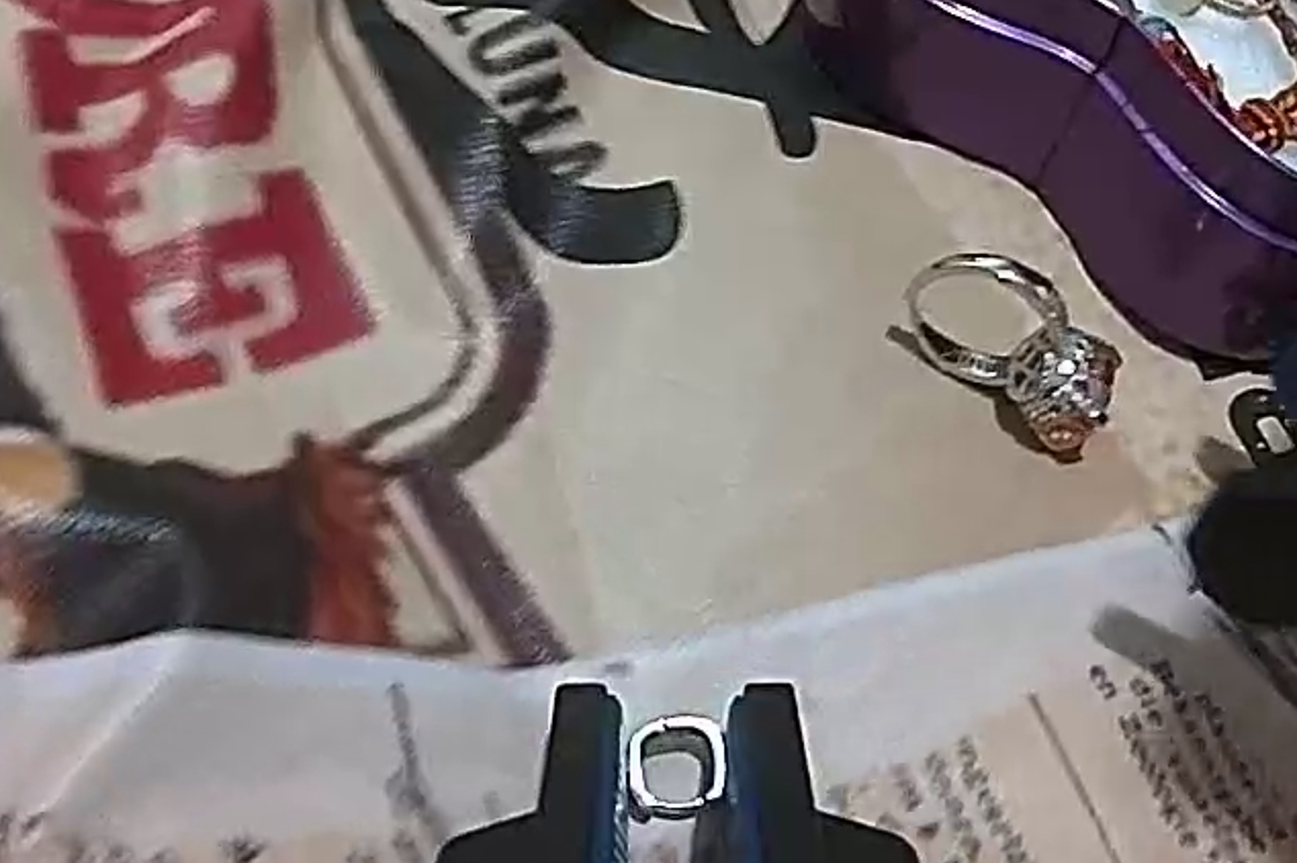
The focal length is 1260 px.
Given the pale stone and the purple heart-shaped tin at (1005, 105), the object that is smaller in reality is the pale stone.
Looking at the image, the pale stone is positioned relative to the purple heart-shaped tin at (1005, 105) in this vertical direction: down.
